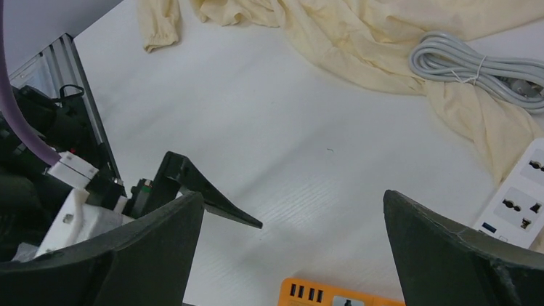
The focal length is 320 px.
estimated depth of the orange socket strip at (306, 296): 13.6 inches
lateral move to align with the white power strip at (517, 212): right by 8.8 inches
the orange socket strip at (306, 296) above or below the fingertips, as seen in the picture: below
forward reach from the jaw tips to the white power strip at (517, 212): 2.9 inches
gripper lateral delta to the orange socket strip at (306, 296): right by 0.6 inches
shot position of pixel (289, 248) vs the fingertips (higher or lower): lower
